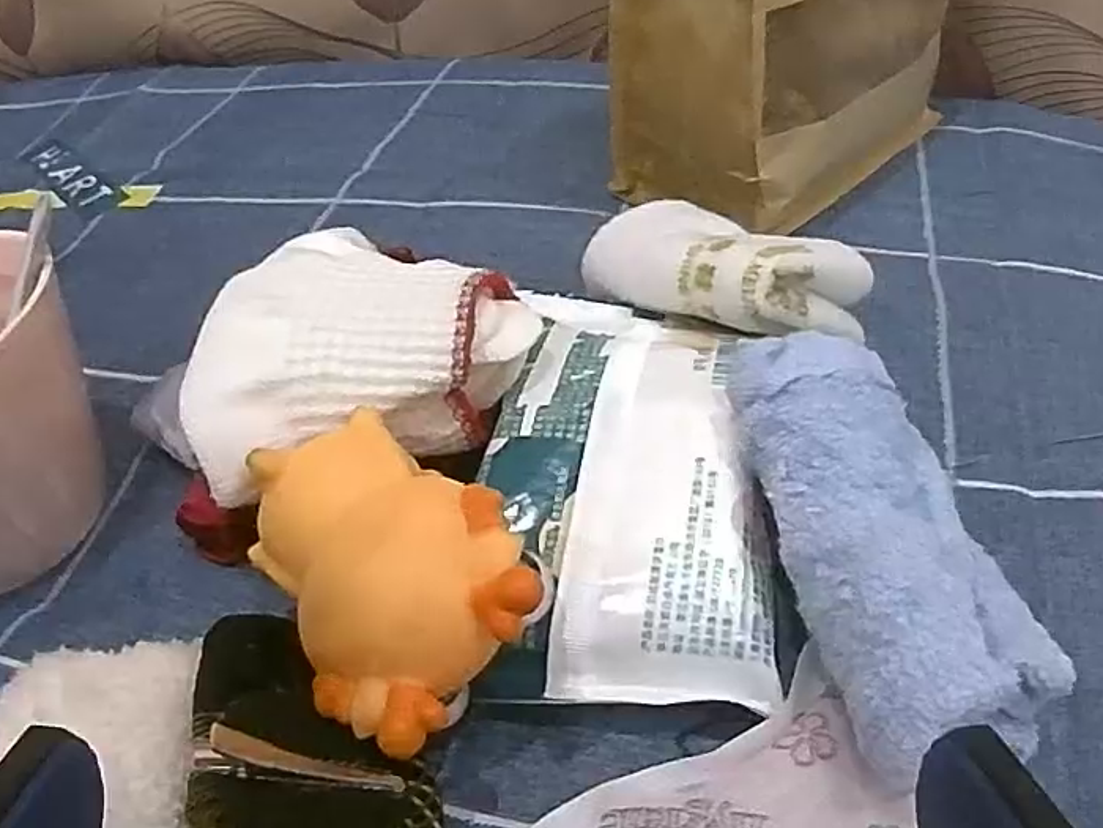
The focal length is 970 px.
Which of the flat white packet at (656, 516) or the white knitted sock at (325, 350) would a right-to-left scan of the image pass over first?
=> the flat white packet
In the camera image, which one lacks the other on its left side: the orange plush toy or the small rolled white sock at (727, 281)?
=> the orange plush toy
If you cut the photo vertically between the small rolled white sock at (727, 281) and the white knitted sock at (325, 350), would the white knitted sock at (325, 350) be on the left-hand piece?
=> yes
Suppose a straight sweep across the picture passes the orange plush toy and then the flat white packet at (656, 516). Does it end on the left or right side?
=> right
